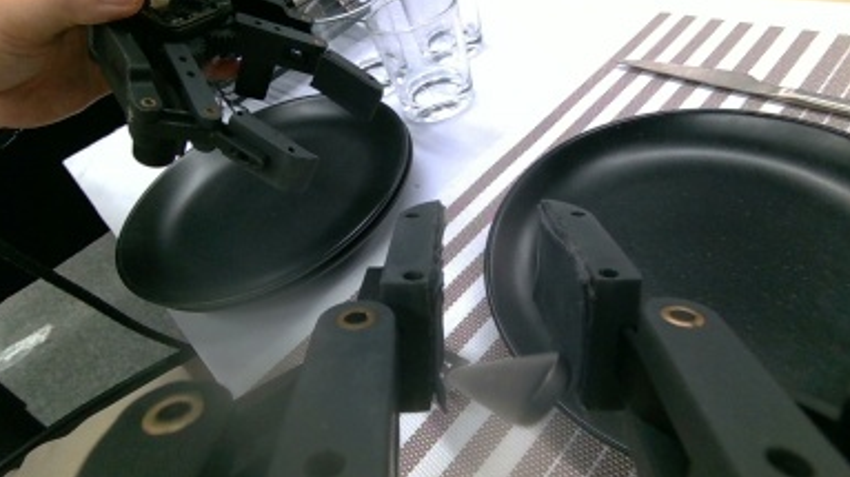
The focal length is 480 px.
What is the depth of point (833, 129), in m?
0.25
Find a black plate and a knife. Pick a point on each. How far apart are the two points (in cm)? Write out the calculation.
Black plate: pixel (227, 240), depth ~ 33.1 cm
Knife: pixel (733, 80), depth ~ 33.8 cm
Difference in the image plane ~ 37.0 cm
Depth difference = 33.8 - 33.1 = 0.7 cm
Distance = sqrt(difference in the image plane**2 + depth difference**2) = sqrt(37.0**2 + 0.7**2) = 37.0 cm
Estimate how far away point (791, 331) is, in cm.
20.4
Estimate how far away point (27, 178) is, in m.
1.23
